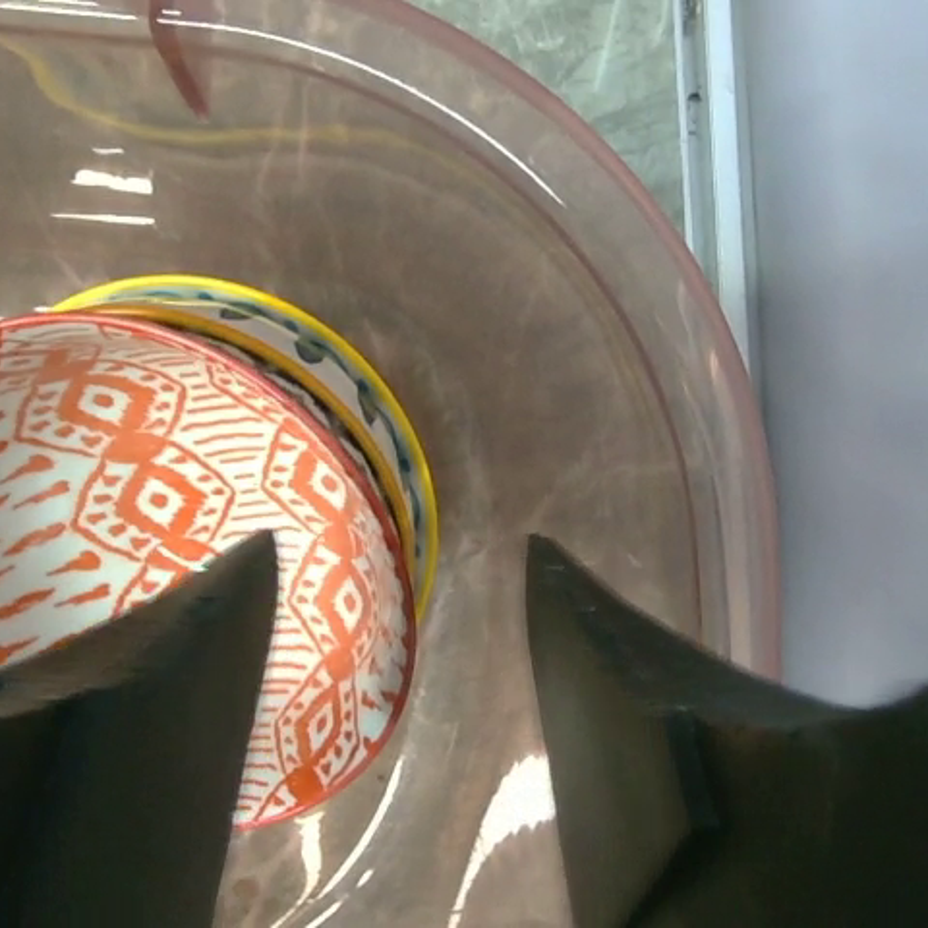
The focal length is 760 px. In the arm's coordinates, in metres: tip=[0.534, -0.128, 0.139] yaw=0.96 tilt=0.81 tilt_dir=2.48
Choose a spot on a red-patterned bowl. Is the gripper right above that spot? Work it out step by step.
Red-patterned bowl: pixel (55, 464)
Going straight down, the gripper lands at: (397, 554)
Gap right in the picture ≈ -0.083 m
Gap up in the picture ≈ 0.015 m
Picture right, in the arm's axes = (cos(yaw), sin(yaw)) = (cos(0.96), sin(0.96)) = (0.574, 0.819)
Picture up, in the arm's axes = (-sin(yaw), cos(yaw)) = (-0.819, 0.574)
Move = gap right × picture right + gap up × picture up = -0.083 × (0.574, 0.819) + 0.015 × (-0.819, 0.574) = (-0.060, -0.059) m
Target = tip + move = (0.534, -0.128) + (-0.060, -0.059) = (0.474, -0.187) m
Distance to move = √((-0.060)² + (-0.059)²) = 0.084 m
Lined up (within 0.02 m)? 0.084 ≥ 0.02, so no
